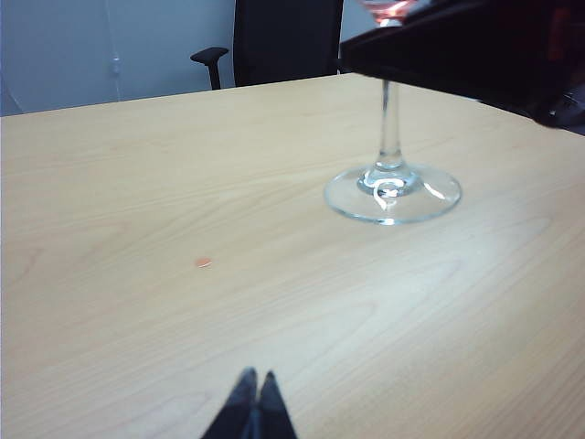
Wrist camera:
### What's the z-distance of the spot at (269,58) from the camera? Answer in centimeters. Tell me briefly.
The depth is 174.1 cm.

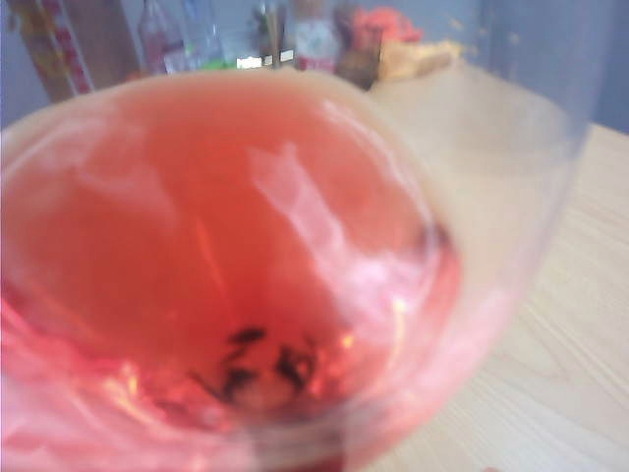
### What's the z-distance of the spot at (558,284) from the camera? Answer in centimeters. Tell me briefly.
The depth is 39.2 cm.

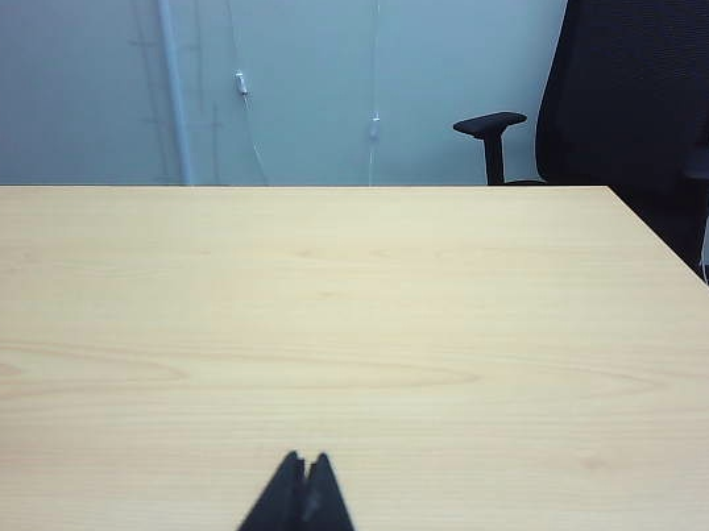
### What's the z-distance of the spot at (187,79) from the camera? Answer in centimeters. Tell me briefly.
The depth is 177.1 cm.

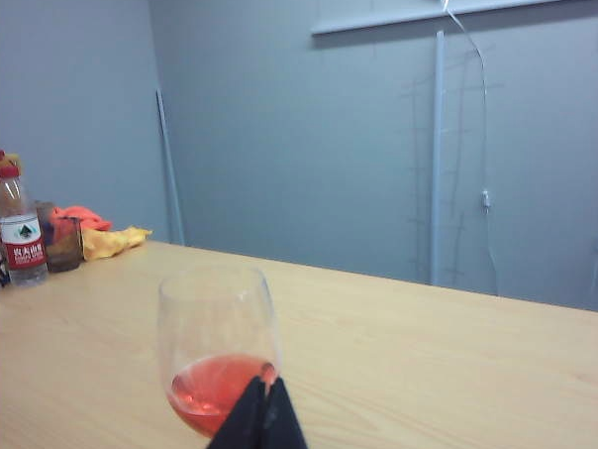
### What's the z-distance of the spot at (262,106) from the camera? Answer in centimeters. Tell me briefly.
The depth is 213.7 cm.

